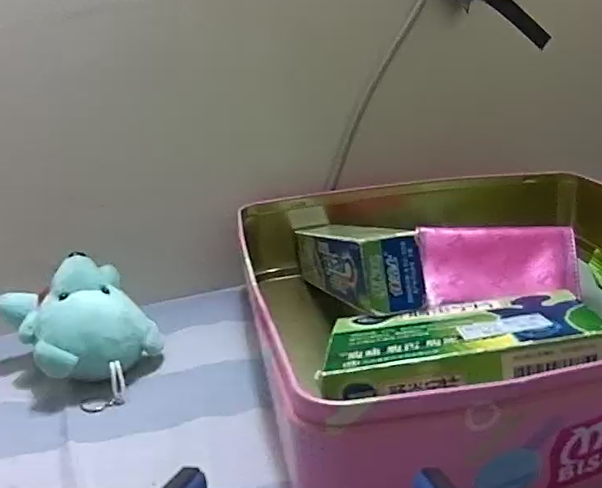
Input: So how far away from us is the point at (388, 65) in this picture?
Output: 47.5 centimeters
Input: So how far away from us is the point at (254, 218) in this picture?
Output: 47.0 centimeters
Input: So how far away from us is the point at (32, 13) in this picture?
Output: 38.4 centimeters
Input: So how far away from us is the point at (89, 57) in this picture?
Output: 40.8 centimeters
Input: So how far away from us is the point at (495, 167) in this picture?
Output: 53.2 centimeters
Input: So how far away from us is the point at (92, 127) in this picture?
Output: 42.5 centimeters
